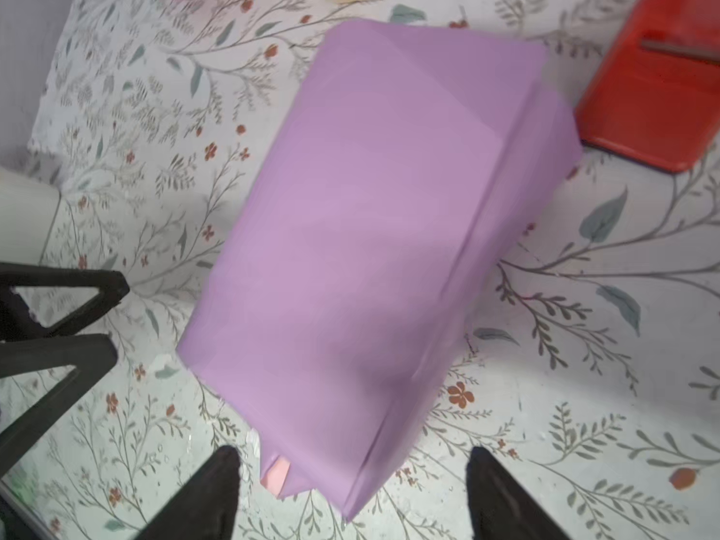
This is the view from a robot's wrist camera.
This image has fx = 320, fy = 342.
The gripper must shift which way to line up with the gift box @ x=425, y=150, left or right? Answer: right
Move the jaws to point at the red tape dispenser: how far each way (metres)? Just the number. Positive means right and down. Answer: (+0.130, -0.105)
how far ahead of the gripper tips is the gift box along its axis
(in metres) Just the number. Answer: 0.087
How far past the fingertips, in the pointing direction, is the red tape dispenser (metres)? Just the number. Answer: 0.083
